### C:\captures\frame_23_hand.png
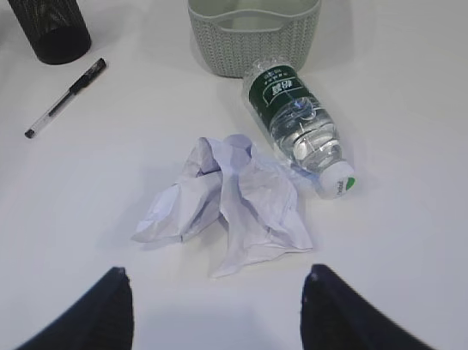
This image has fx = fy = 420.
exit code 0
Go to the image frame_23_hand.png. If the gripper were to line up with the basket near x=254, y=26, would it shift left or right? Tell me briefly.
Easy: right.

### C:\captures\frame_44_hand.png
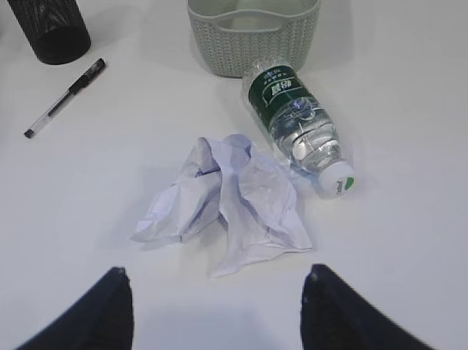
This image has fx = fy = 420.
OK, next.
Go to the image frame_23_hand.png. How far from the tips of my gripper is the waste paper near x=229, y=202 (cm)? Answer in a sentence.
That's about 24.6 cm.

